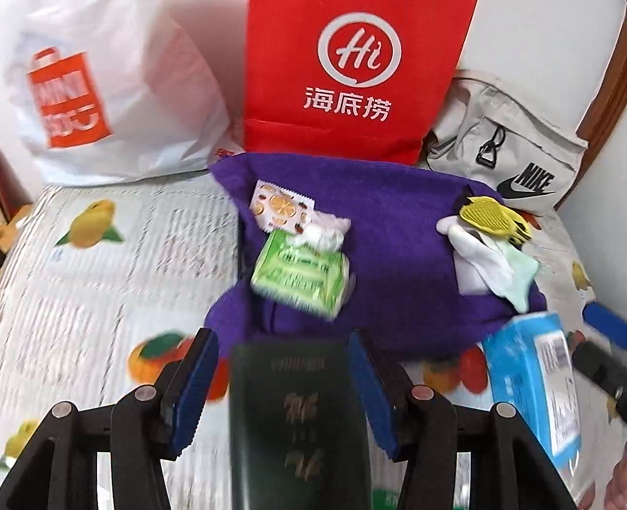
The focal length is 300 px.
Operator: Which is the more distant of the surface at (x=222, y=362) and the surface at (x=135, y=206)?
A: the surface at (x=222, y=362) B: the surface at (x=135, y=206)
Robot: B
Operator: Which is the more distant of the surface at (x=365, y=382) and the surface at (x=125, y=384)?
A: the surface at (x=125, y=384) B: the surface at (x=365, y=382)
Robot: A
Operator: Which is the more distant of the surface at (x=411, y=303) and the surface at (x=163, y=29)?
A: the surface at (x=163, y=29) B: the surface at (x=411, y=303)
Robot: B
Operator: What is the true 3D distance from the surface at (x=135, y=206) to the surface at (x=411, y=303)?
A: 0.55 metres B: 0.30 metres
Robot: B
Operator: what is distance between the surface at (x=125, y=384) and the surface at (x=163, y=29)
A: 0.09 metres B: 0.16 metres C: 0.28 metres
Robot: C
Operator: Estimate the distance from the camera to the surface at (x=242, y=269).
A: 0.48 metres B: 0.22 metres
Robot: B
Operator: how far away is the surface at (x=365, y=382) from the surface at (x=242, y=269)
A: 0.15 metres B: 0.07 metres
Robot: A
